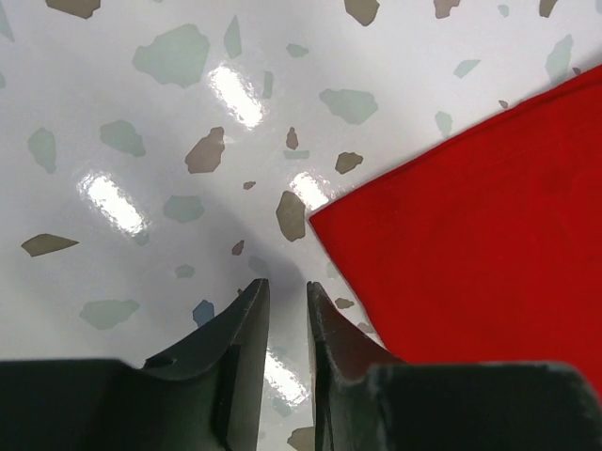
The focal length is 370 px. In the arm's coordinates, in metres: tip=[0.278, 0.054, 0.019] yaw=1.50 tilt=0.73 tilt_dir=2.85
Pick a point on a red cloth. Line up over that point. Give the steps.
Red cloth: at (467, 251)
Where the gripper would land: (283, 282)
Error right in the picture ≈ 0.087 m
Error up in the picture ≈ 0.010 m
Picture right, in the arm's axes = (cos(yaw), sin(yaw)) = (cos(1.50), sin(1.50)) = (0.071, 0.997)
Picture up, in the arm's axes = (-sin(yaw), cos(yaw)) = (-0.997, 0.071)
Move = error right * picture right + error up * picture up = 0.087 * (0.071, 0.997) + 0.010 * (-0.997, 0.071) = (-0.004, 0.087) m
Goal = tip + move = (0.278, 0.054) + (-0.004, 0.087) = (0.274, 0.141) m
Length of the move = sqrt((-0.004)^2 + 0.087^2) = 0.087 m
Lined up before moving (within 0.02 m)? 0.087 >= 0.02, so no
